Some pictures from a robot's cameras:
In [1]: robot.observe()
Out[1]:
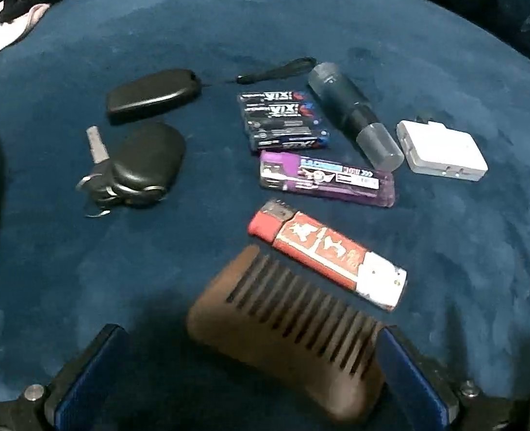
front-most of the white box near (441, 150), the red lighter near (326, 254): red lighter
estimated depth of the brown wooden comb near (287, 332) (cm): 12
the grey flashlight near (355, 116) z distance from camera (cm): 18
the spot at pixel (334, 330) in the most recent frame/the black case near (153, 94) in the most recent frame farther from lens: black case near (153, 94) in the most recent frame
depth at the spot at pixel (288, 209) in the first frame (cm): 15
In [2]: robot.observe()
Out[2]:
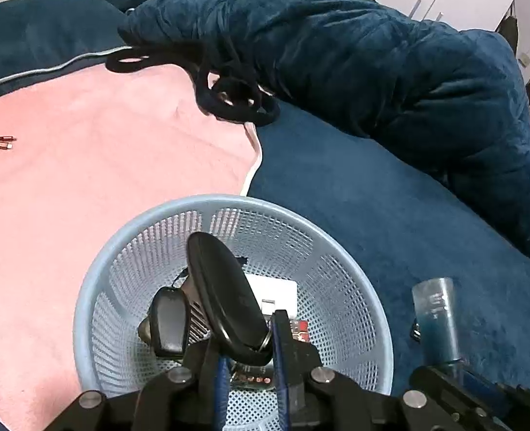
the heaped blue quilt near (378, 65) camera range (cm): 57
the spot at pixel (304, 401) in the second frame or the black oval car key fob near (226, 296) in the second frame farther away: black oval car key fob near (226, 296) in the second frame
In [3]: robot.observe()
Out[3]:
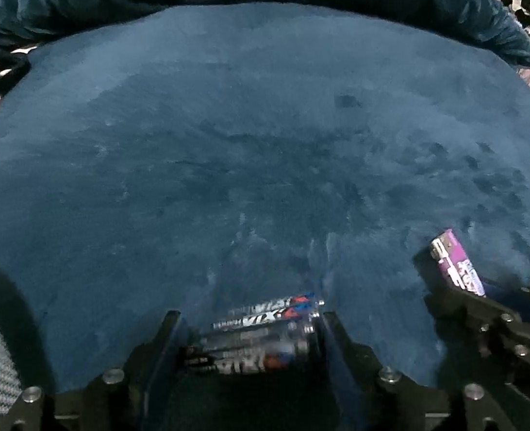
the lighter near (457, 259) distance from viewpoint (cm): 15
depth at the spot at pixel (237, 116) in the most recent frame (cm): 24
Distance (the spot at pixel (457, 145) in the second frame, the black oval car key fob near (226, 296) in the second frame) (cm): 75
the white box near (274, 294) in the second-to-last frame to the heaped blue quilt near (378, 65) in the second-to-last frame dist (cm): 55
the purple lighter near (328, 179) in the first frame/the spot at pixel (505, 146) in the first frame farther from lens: spot at pixel (505, 146) in the first frame
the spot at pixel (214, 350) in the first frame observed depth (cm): 12
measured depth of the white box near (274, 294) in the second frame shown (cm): 30
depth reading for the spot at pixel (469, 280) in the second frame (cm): 48
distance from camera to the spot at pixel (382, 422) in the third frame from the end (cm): 11
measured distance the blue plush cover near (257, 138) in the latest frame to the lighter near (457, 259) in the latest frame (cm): 17
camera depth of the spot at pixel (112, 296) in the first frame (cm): 12
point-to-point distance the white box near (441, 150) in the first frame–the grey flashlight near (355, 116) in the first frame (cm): 7
